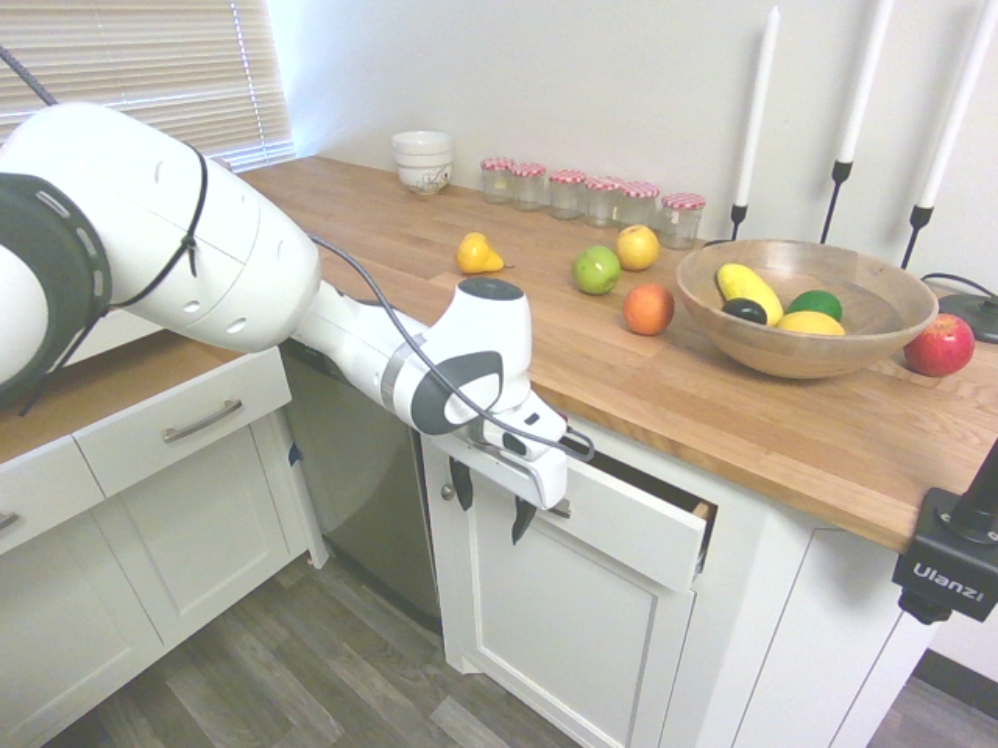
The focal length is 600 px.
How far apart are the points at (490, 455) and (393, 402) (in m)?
0.184
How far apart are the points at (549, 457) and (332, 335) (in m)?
0.263
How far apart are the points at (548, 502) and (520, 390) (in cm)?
13.3
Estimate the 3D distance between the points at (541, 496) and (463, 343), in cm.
21.3
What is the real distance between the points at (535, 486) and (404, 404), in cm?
20.2
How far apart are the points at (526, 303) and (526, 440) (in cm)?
14.6
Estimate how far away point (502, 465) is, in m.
0.706
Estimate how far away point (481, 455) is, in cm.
73.0
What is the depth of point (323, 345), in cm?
58.0
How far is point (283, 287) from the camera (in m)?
0.381
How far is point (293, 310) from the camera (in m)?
0.396
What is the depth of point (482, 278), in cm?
62.0
